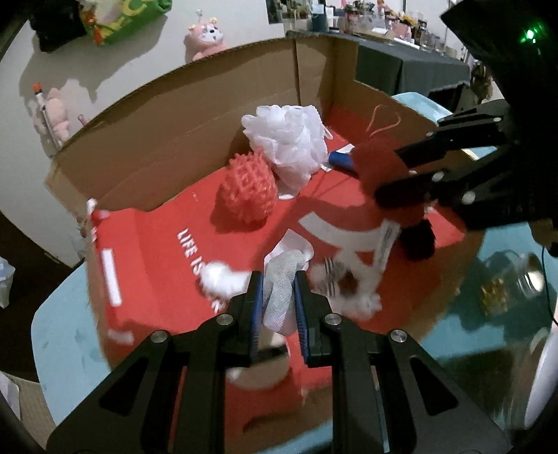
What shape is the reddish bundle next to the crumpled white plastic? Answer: It is roughly round, like a lumpy ball.
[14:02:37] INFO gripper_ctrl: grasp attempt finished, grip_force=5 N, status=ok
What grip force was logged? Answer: 5 N
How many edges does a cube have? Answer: Twelve edges
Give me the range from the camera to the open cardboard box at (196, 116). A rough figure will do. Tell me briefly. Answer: Close to 19 centimeters.
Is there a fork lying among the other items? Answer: Yes, a fork is lying among them.
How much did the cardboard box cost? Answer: Can't tell from the photo.
